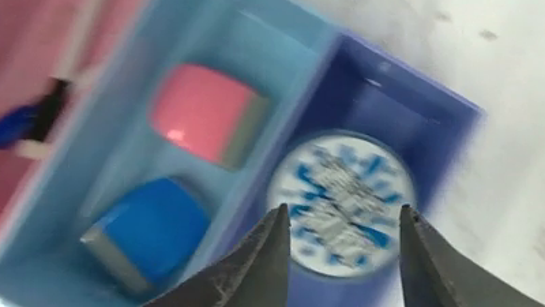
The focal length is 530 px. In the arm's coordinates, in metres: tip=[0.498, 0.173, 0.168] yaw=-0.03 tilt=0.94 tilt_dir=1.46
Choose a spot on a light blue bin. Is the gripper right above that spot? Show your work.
Light blue bin: pixel (214, 17)
Spot straight below the gripper: (325, 208)
Gap right in the image ≈ -0.055 m
Gap up in the image ≈ 0.100 m
Image right, in the arm's axes = (cos(yaw), sin(yaw)) = (cos(-0.03), sin(-0.03)) = (1.000, -0.030)
Image up, in the arm's axes = (-sin(yaw), cos(yaw)) = (0.030, 1.000)
Move = gap right · image right + gap up · image up = -0.055 · (1.000, -0.030) + 0.100 · (0.030, 1.000) = (-0.052, 0.102) m
New position = tip + move = (0.498, 0.173) + (-0.052, 0.102) = (0.446, 0.275) m
Length of the move = √((-0.052)² + 0.102²) = 0.114 m
Lined up (within 0.02 m)? 0.114 ≥ 0.02, so no
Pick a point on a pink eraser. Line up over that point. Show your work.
Pink eraser: pixel (209, 112)
Spot straight below the gripper: (325, 208)
Gap right in the image ≈ -0.054 m
Gap up in the image ≈ 0.046 m
Image right, in the arm's axes = (cos(yaw), sin(yaw)) = (cos(-0.03), sin(-0.03)) = (1.000, -0.030)
Image up, in the arm's axes = (-sin(yaw), cos(yaw)) = (0.030, 1.000)
Move = gap right · image right + gap up · image up = -0.054 · (1.000, -0.030) + 0.046 · (0.030, 1.000) = (-0.053, 0.048) m
New position = tip + move = (0.498, 0.173) + (-0.053, 0.048) = (0.445, 0.221) m
Length of the move = √((-0.053)² + 0.048²) = 0.072 m
Already lined up (within 0.02 m)? 0.072 ≥ 0.02, so no
